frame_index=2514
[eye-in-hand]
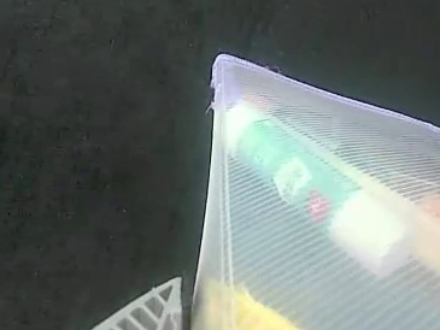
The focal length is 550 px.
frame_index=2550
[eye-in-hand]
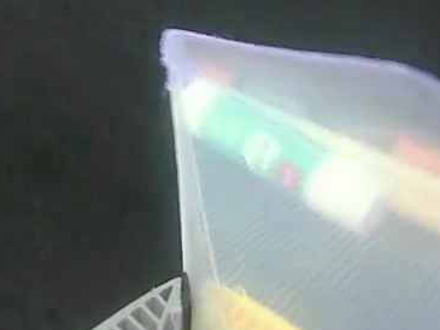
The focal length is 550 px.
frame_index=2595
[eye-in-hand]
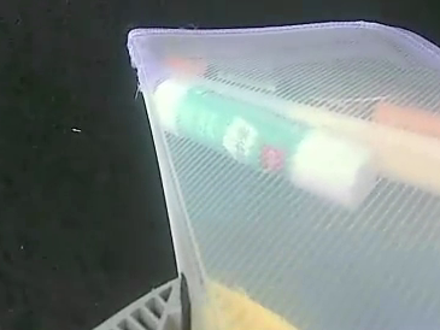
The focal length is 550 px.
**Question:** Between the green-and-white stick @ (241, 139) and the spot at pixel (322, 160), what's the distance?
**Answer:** approximately 3.5 centimeters

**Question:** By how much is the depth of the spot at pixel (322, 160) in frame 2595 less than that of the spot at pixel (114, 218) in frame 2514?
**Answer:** 4.6 centimeters

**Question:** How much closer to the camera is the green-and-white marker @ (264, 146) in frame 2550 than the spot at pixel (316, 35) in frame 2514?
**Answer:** 3.7 centimeters

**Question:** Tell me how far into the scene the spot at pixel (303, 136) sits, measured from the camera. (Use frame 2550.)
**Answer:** approximately 23.2 centimeters

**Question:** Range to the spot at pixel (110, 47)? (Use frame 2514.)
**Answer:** approximately 26.0 centimeters

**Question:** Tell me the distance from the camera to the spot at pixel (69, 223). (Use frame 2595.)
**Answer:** approximately 26.4 centimeters

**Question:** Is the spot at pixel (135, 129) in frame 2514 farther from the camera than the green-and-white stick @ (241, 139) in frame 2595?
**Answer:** yes

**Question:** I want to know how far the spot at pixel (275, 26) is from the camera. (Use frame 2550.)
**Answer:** approximately 25.9 centimeters

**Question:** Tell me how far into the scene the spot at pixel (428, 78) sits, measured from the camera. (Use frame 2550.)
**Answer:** approximately 26.0 centimeters

